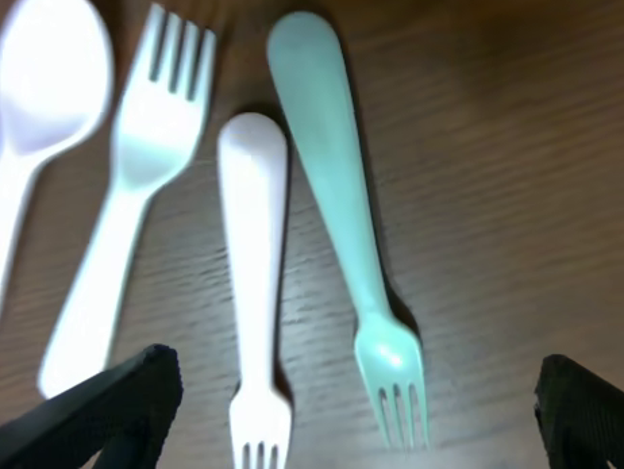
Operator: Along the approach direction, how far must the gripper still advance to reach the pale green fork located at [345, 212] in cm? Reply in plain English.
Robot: Counting only the direction the gripper points, the pale green fork located at [345, 212] is ahead of the jaw tips by 6.5 cm.
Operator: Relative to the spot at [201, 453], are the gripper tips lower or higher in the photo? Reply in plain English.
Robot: In the photo, the gripper tips appear higher than the spot at [201, 453].
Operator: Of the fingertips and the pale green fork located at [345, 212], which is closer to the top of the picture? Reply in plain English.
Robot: The pale green fork located at [345, 212] is closer to the top edge than the fingertips.
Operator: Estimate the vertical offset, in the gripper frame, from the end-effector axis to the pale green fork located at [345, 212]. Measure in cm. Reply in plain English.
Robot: In the gripper's frame, the pale green fork located at [345, 212]'s up/down displacement from the approach line is 1.3 cm up.
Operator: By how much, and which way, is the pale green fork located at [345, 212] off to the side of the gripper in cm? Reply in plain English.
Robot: The left/right gap between the gripper fingers and the pale green fork located at [345, 212] measures 0.4 cm to the left.
